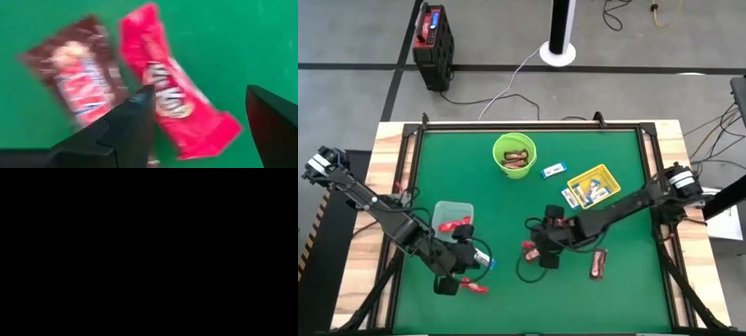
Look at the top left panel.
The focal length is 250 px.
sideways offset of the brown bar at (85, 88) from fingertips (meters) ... left by 0.06
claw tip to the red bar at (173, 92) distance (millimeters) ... 24
